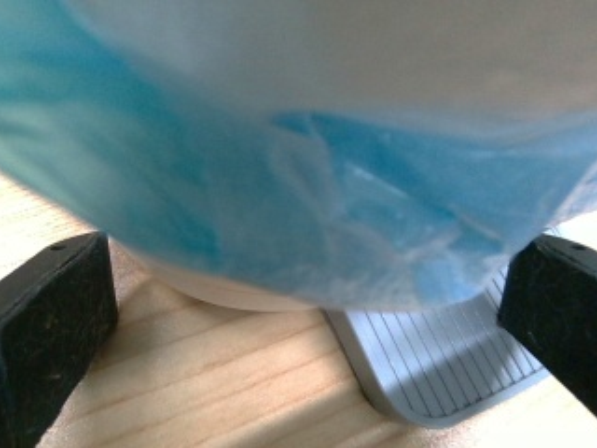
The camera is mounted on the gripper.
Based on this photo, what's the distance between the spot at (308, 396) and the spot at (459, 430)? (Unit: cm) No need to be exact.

I'd say 4 centimetres.

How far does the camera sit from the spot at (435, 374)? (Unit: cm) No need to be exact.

I'd say 10 centimetres.

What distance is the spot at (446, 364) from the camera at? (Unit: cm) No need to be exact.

Around 10 centimetres.

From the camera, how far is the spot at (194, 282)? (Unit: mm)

The depth is 96 millimetres.

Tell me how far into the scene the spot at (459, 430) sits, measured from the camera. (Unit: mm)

97 millimetres or so.

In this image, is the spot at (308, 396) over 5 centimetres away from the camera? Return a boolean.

True

